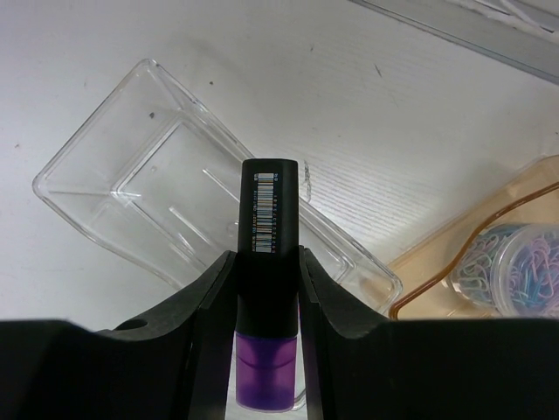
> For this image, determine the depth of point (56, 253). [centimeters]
Approximately 21.6 centimeters.
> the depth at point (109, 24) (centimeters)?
About 21.7 centimeters from the camera.
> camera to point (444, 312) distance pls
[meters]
0.227 meters or so.
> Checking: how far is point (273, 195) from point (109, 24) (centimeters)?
Roughly 17.3 centimeters.
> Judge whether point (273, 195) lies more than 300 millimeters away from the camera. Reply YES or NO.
NO
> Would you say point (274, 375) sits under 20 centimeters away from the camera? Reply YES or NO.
YES
